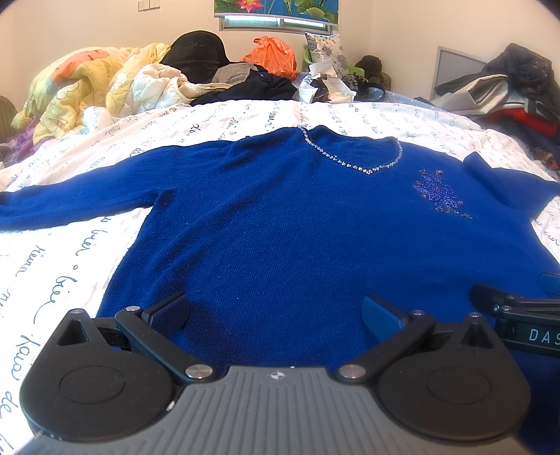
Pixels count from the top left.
The picture puts the surface at 447,151 at a depth of 38.1 centimeters.
The distance from the camera to the surface at 100,146 is 37.3 centimeters.
Measured from the camera, the surface at 401,181 is 27.6 centimeters away.
Of the surface at 141,123 and the surface at 166,397, the more remote from the camera is the surface at 141,123.
